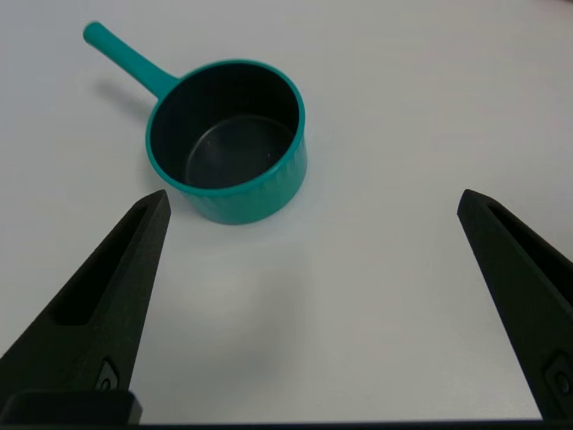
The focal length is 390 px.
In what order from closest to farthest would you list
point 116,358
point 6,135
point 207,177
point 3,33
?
1. point 116,358
2. point 207,177
3. point 6,135
4. point 3,33

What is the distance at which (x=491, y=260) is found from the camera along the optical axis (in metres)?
0.105

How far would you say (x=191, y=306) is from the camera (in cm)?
28.4

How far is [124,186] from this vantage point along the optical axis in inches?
13.23

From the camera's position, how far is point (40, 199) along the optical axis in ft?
1.129

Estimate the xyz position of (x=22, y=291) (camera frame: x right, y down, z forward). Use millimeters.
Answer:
(-213, 62, 310)

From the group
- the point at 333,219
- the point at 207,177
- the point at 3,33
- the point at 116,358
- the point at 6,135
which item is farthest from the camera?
the point at 3,33

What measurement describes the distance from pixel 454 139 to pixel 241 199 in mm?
179

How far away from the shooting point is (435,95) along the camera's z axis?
12.84 inches

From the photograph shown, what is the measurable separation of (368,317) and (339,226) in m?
0.070

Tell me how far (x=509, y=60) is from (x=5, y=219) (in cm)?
46.3

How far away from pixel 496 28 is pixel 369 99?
13.6cm

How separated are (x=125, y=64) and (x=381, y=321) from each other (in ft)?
0.881

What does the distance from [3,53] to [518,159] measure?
0.531 meters

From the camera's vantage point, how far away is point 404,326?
0.256 metres

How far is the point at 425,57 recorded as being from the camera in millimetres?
344

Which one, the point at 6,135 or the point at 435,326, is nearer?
the point at 435,326

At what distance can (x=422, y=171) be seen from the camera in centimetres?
30.0

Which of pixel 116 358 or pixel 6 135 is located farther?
pixel 6 135

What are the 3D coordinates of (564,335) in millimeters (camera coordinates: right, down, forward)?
(56, 24, 76)

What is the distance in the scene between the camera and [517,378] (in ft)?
0.767

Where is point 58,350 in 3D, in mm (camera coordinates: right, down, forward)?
(-41, 24, 69)
